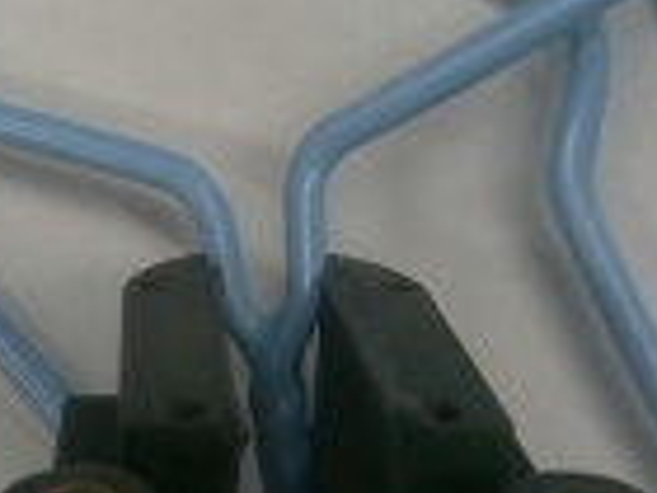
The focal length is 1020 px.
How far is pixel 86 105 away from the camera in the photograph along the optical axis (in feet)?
0.398

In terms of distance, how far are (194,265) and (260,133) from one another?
0.027 metres

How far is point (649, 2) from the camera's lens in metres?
0.122

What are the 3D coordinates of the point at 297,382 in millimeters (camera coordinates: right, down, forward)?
(-3, 13, 96)

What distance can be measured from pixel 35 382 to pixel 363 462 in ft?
0.174

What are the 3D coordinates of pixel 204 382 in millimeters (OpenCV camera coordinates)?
(-10, 11, 79)

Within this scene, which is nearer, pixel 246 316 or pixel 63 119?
pixel 246 316

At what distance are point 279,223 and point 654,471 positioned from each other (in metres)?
0.050

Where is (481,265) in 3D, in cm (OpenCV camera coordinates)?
(1.7, 0.2, 11.9)

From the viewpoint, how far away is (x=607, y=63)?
12.1cm

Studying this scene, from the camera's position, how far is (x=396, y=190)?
12.0 cm

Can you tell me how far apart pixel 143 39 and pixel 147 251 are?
0.025 m

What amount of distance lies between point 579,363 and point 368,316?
0.040 metres

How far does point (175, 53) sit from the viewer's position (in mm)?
122

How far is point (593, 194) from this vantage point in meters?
0.120

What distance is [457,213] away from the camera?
0.120 m

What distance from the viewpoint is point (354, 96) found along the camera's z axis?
12.1 cm

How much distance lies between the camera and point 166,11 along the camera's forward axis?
0.122 metres

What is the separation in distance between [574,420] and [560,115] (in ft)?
0.112
